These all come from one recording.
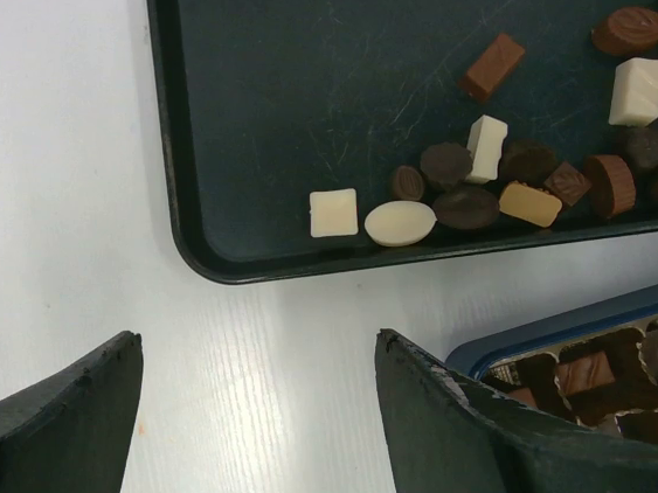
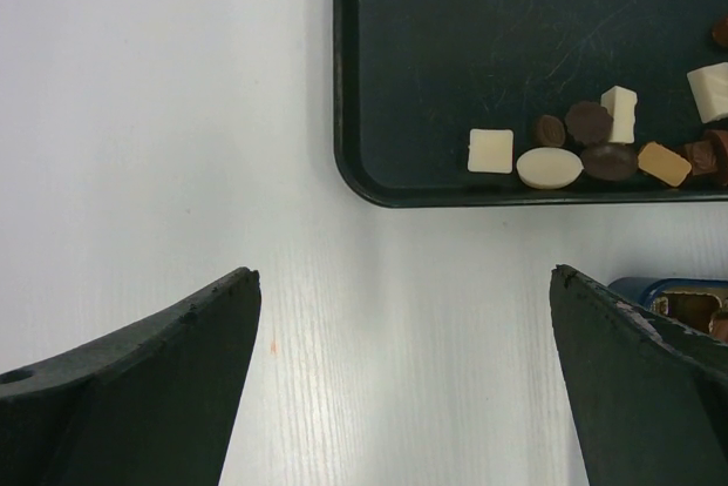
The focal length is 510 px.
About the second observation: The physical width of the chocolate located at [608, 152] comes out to 33 mm.
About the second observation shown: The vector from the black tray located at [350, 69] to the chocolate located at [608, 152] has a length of 173 mm.
